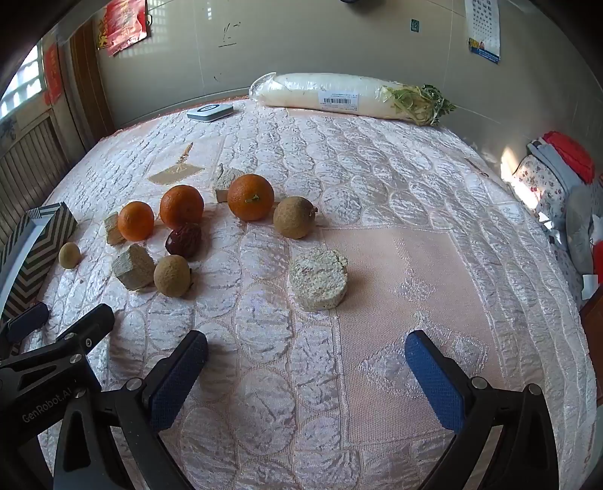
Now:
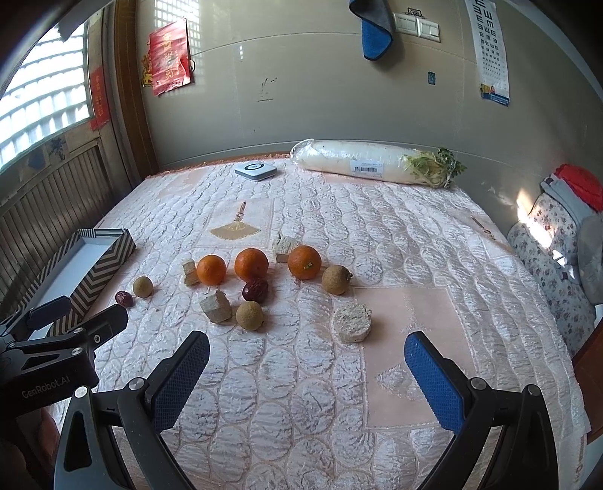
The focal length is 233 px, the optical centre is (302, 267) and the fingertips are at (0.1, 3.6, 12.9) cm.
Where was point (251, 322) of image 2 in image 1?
[171, 285]
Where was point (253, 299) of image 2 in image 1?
[177, 252]
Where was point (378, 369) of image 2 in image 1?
[361, 352]
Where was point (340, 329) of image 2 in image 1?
[298, 289]
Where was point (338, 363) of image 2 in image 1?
[298, 344]
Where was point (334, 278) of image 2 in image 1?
[290, 213]
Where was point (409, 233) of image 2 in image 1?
[393, 165]
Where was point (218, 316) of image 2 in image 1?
[134, 280]
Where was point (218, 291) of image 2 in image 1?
[134, 245]
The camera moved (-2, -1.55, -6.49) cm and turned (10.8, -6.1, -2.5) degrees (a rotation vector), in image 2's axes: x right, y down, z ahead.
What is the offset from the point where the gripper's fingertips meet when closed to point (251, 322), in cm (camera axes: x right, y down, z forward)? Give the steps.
Same point in image 1: (171, 285)
Lens distortion: too large to triangulate
Depth by eye ~ 18.4 cm
Right of the camera ~ -4.2 cm
Down from the camera ~ 4.5 cm
Offset = (right, down, depth) - fingertips = (-4.2, 4.5, 18.4) - (0.1, 3.6, 12.9) = (-4.3, 0.9, 5.5) cm
Would the fingertips close on that exact spot? no
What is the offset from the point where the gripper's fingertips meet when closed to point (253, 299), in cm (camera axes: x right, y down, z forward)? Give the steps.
Same point in image 1: (177, 252)
Lens distortion: too large to triangulate
Depth by eye ~ 20.6 cm
Right of the camera ~ -4.5 cm
Down from the camera ~ 2.8 cm
Offset = (right, down, depth) - fingertips = (-4.5, 2.8, 20.6) - (0.1, 3.6, 12.9) = (-4.6, -0.8, 7.7) cm
Would the fingertips close on that exact spot? no
